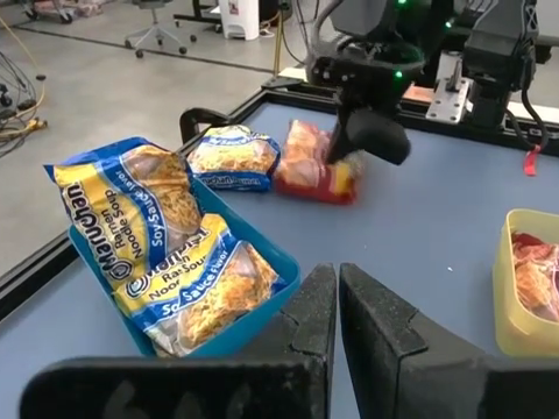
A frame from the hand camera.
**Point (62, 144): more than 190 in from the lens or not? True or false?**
false

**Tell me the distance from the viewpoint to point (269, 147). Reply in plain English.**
Measured from the camera, point (269, 147) is 46.7 cm away.

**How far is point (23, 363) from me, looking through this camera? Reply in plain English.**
The depth of point (23, 363) is 31.1 cm.

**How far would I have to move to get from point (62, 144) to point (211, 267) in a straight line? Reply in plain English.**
Point (62, 144) and point (211, 267) are 246.3 cm apart.

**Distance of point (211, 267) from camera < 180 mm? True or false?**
false

